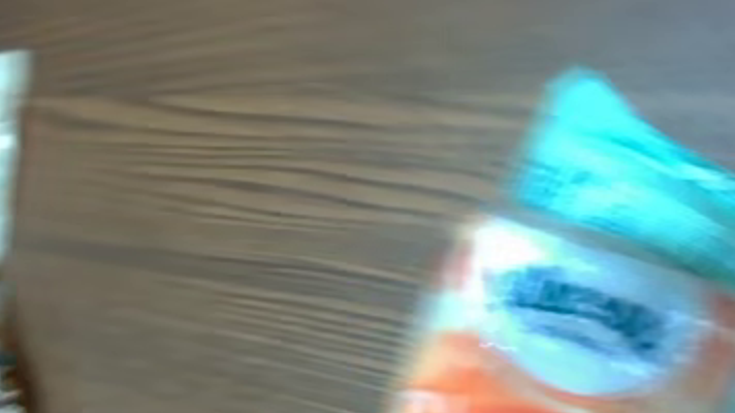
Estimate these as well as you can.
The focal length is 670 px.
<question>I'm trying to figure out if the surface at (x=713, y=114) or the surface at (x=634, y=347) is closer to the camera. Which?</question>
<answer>the surface at (x=634, y=347)</answer>
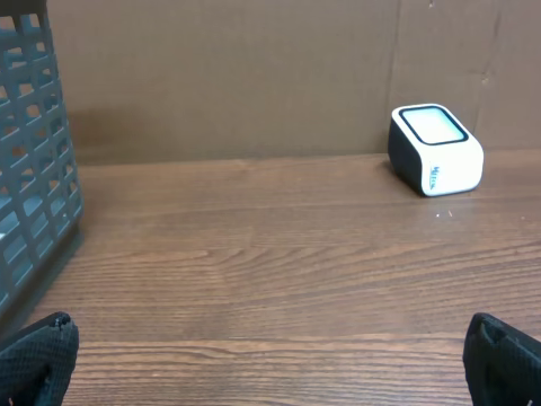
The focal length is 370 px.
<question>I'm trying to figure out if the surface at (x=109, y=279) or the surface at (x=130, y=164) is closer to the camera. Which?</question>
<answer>the surface at (x=109, y=279)</answer>
